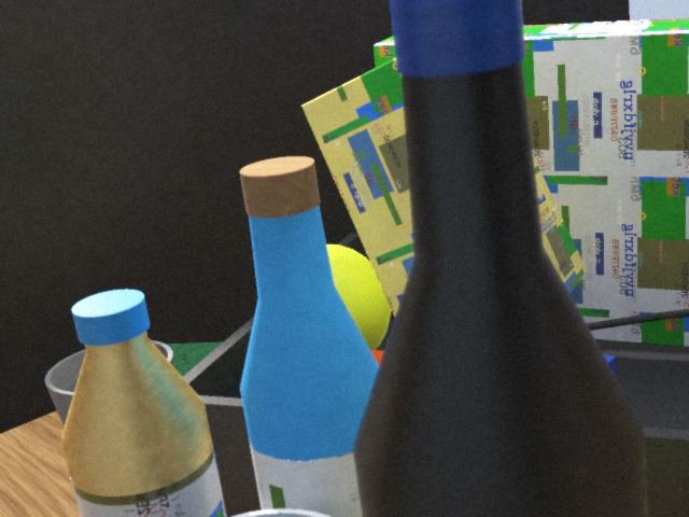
Question: Quick one: depth of the bottle located at (x=300, y=350) (centimetres)?
Answer: 40.2 centimeters

Question: Could you estimate how far the spot at pixel (x=640, y=220) is from the camera (centimetres)?
Answer: 63.6 centimeters

Question: Report the depth value at the spot at pixel (x=250, y=89). Use centimetres.
Answer: 100.0 centimeters

Question: What's the distance from my viewpoint to the spot at pixel (x=280, y=131) (centimetres)?
Answer: 103.2 centimeters

Question: Could you estimate how far the spot at pixel (x=423, y=296) is from the camera (centimetres)?
Answer: 24.4 centimeters

Question: Using depth, how far is the spot at pixel (x=542, y=448) from the bottle located at (x=300, y=350) (centimetres)?
Answer: 18.1 centimeters

Question: I'd like the distance from the camera to the spot at pixel (x=556, y=7). Use centimetres.
Answer: 126.7 centimeters

Question: What's the length of the vector from the spot at pixel (x=250, y=89) to the spot at pixel (x=640, y=220) (centimetres)?
Answer: 48.1 centimeters

